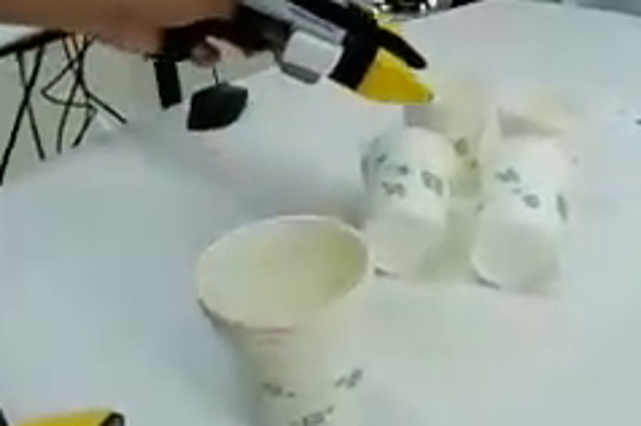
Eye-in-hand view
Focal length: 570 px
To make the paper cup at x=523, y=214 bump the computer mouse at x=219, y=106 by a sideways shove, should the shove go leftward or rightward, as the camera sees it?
leftward
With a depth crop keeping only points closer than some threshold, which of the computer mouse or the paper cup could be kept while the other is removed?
the paper cup
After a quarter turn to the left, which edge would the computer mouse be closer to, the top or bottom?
bottom
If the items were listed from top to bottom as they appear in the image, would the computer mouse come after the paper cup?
no
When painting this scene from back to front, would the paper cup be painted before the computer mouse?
no
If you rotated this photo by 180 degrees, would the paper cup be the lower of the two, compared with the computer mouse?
no
